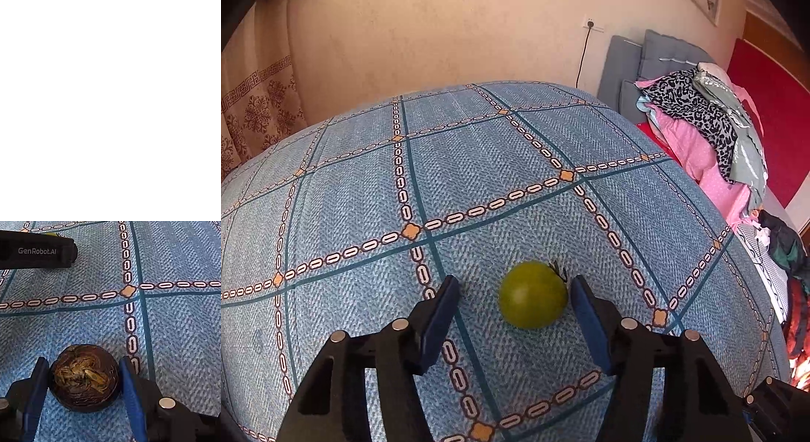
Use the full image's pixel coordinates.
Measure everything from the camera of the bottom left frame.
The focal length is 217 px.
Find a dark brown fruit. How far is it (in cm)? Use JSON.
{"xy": [84, 379], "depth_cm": 10.4}
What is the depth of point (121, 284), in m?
0.178
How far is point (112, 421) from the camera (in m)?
0.109
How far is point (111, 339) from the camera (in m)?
0.146
